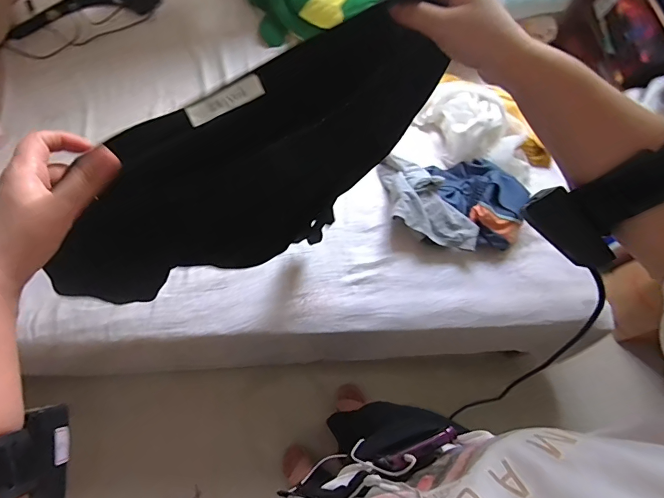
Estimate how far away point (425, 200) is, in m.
0.949
